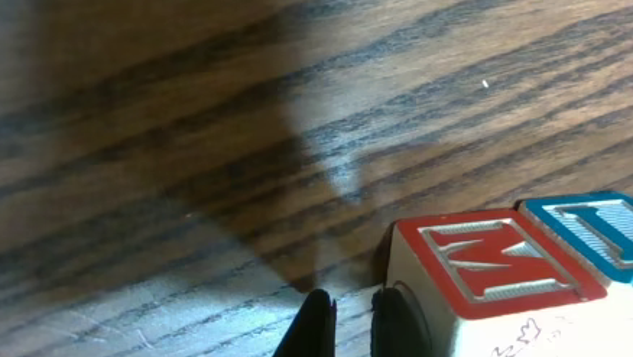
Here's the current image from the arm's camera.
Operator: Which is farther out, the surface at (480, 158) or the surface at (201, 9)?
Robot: surface at (480, 158)
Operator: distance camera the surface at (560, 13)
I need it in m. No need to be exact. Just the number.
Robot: 0.08
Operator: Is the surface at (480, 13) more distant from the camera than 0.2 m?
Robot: no
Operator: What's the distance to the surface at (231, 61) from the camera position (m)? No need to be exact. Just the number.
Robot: 0.08
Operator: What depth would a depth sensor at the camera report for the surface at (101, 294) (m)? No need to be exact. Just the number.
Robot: 0.09
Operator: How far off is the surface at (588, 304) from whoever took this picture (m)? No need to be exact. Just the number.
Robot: 0.08
